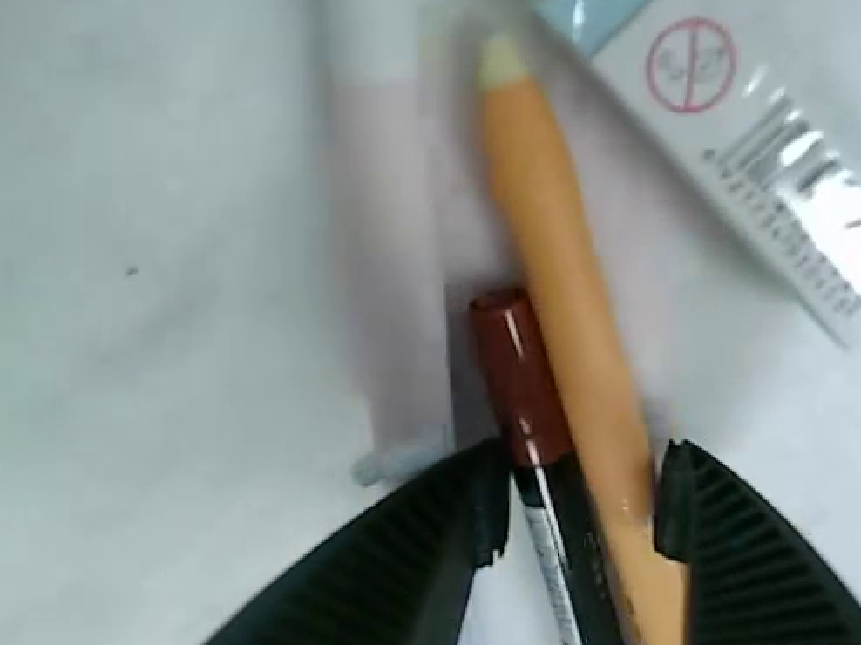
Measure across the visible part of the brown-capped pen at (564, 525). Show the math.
Physical size ≈ 1.1 cm
Opposite edges: (531, 535), (593, 517)
Apparent size = sqrt((593 - 531)^2 + (535 - 517)^2) = 65 px
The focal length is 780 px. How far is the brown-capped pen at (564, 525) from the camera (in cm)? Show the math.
Distance = focal length * physical size / apparent size = 780 * 1.1 / 65 = 13.2 cm
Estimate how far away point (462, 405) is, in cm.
14.7
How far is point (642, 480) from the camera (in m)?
0.129
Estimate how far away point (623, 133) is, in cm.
12.9
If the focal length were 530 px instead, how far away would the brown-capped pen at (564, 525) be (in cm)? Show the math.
Distance = focal length * physical size / apparent size = 530 * 1.1 / 65 = 9.0 cm
